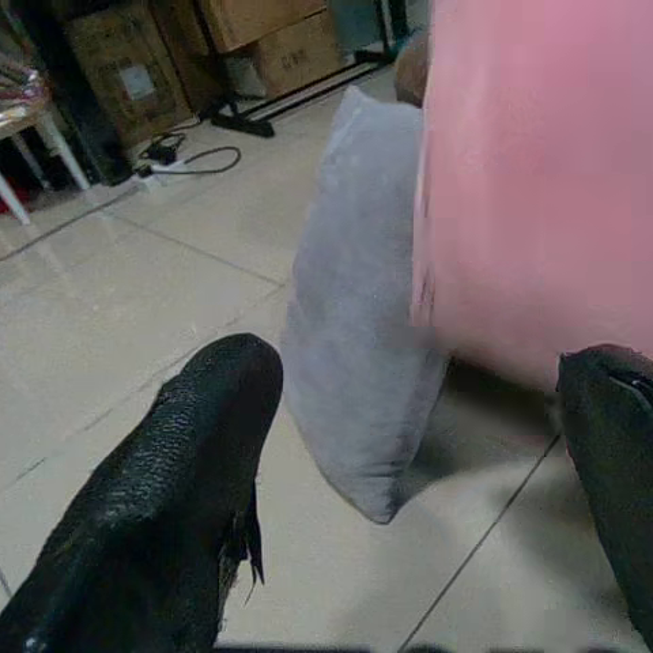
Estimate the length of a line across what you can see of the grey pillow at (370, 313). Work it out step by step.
Real span ~ 40.6 cm
Edges: (341, 492), (404, 105)
Span in the image = sqrt((404 - 341)**2 + (492 - 105)**2) = 392 px
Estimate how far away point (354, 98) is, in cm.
58.3
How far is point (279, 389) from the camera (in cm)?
10.1
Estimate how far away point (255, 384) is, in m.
0.087
